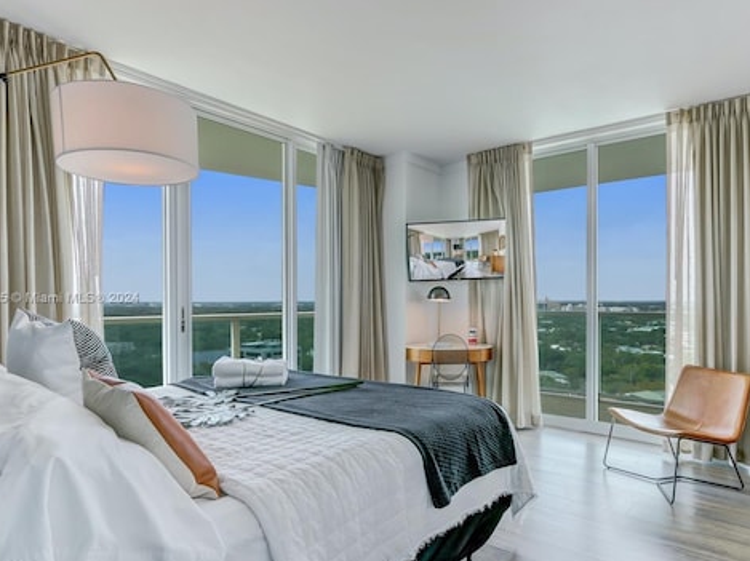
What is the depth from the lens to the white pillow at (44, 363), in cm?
133.2
